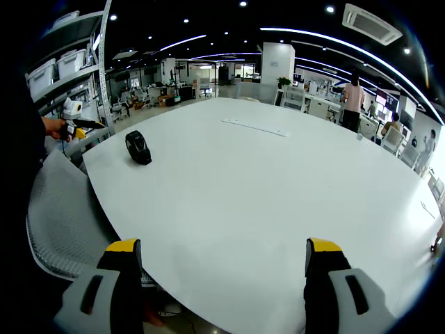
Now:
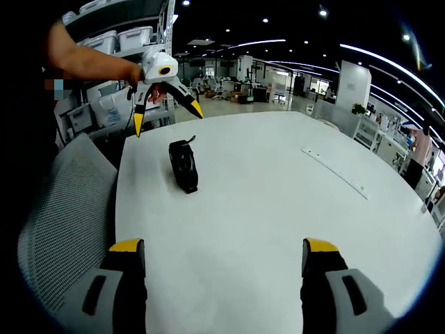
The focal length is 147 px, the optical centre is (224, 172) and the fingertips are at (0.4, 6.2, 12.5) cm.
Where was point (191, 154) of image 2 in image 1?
[142, 137]
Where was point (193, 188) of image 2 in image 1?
[149, 159]
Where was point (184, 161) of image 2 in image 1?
[139, 141]
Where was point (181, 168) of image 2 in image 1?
[138, 148]
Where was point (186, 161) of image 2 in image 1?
[141, 141]
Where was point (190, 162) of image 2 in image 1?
[143, 143]
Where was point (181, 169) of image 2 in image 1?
[138, 148]
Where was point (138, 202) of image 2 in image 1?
[111, 185]
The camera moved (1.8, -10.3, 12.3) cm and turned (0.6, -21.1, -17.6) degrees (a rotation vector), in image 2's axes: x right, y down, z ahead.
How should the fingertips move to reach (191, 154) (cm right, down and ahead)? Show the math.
In image 1: (142, 137)
Lens distortion: too large to triangulate
Depth by eye ~ 28.8 cm
Right of the camera ~ -6.7 cm
Down from the camera ~ -3.7 cm
From the fingertips = (right, down, depth) - fingertips = (-6.7, -3.7, 28.8) - (0.4, 6.2, 12.5) = (-7.1, -9.9, 16.3) cm
Between the fingers? no
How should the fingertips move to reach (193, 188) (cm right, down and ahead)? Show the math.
In image 1: (149, 159)
Lens distortion: too large to triangulate
Depth by eye ~ 29.9 cm
Right of the camera ~ -6.6 cm
Down from the camera ~ 3.4 cm
From the fingertips = (right, down, depth) - fingertips = (-6.6, 3.4, 29.9) - (0.4, 6.2, 12.5) = (-7.0, -2.8, 17.4) cm
Between the fingers? no
